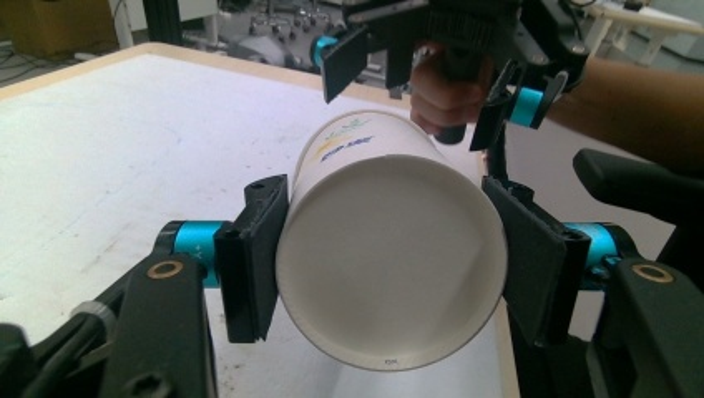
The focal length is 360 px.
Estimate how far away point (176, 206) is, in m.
0.283
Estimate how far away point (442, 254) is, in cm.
8.4
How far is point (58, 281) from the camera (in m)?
0.216
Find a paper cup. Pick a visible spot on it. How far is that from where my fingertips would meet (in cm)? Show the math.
Where the fingertips would meet: at (382, 222), depth ≈ 11.4 cm
Paper cup: at (392, 252), depth ≈ 8.4 cm
Ahead = object depth − fingertip depth = 8.4 − 11.4 = -3.0 cm
Right of the fingertips ≈ 0.0 cm
Down from the fingertips ≈ 0.5 cm
Straight-line distance = √(ahead² + right² + down²) = √((-3.0)² + 0.0² + 0.5²) = 3.0 cm
